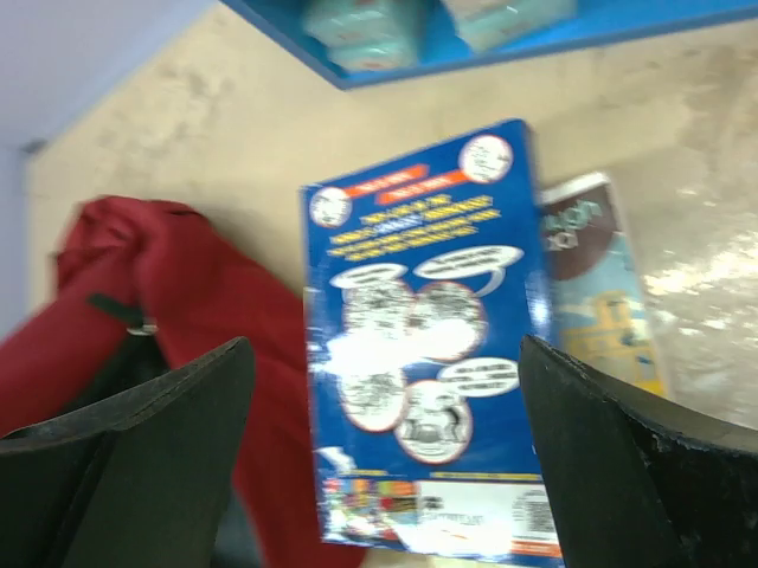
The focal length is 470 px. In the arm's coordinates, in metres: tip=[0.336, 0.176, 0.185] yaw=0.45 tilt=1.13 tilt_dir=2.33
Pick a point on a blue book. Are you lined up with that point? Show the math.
Blue book: pixel (429, 356)
Where the gripper would land if lowered vertically: (474, 353)
Offset right in the picture ≈ -0.023 m
Offset up in the picture ≈ -0.001 m
Picture right, in the arm's axes = (cos(yaw), sin(yaw)) = (cos(0.45), sin(0.45)) = (0.900, 0.435)
Picture up, in the arm's axes = (-sin(yaw), cos(yaw)) = (-0.435, 0.900)
Move = offset right × picture right + offset up × picture up = -0.023 × (0.900, 0.435) + (-0.001) × (-0.435, 0.900) = (-0.020, -0.011) m
New position = tip + move = (0.336, 0.176) + (-0.020, -0.011) = (0.316, 0.165) m
Length of the move = √((-0.020)² + (-0.011)²) = 0.023 m
Lined up (within 0.02 m)? 0.023 ≥ 0.02, so no
